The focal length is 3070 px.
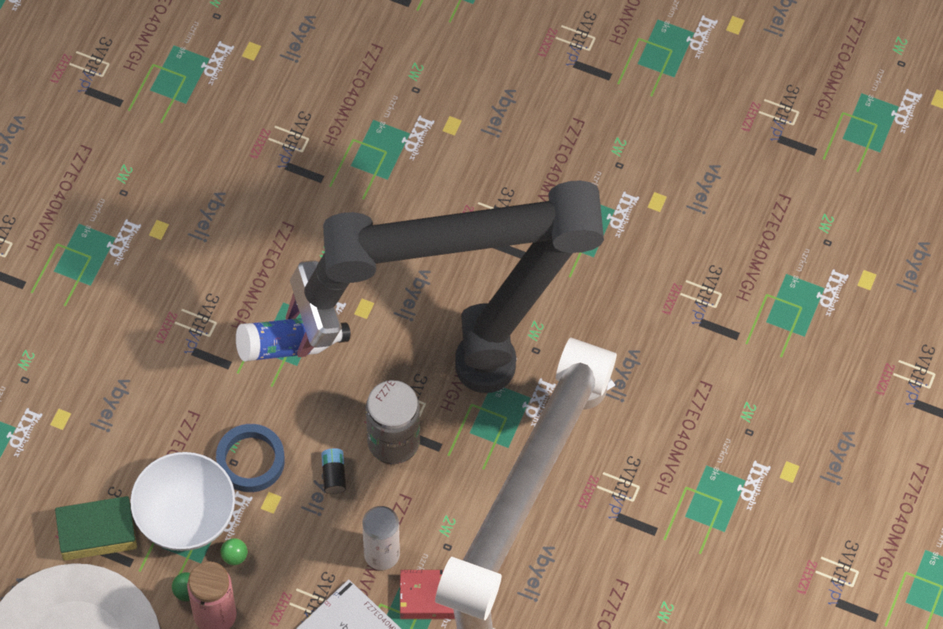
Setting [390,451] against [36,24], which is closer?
[390,451]

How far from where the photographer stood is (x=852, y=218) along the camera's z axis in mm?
4838

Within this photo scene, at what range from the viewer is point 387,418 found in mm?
4523

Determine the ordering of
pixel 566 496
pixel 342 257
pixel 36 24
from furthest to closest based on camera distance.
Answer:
pixel 36 24, pixel 566 496, pixel 342 257

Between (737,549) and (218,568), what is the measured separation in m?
0.78

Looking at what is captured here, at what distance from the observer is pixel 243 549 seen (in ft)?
14.94

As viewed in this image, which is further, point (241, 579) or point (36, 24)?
point (36, 24)

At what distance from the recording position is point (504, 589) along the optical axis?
456.7cm

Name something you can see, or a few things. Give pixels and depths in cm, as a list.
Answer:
- jar (393, 422): 452.0 cm
- battery (334, 471): 460.9 cm

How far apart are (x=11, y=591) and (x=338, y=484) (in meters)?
0.51

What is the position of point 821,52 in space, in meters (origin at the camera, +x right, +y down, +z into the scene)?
(0.566, -0.423, 4.966)

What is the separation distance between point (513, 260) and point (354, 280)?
0.48 metres

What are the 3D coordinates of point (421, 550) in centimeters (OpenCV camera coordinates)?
(-7.4, 35.3, 459.2)

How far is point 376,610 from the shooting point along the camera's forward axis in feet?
14.89

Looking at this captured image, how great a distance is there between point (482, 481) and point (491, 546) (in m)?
0.62

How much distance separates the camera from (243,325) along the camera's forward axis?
14.871 feet

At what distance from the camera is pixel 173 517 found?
15.111ft

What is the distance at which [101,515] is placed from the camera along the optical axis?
4.57 meters
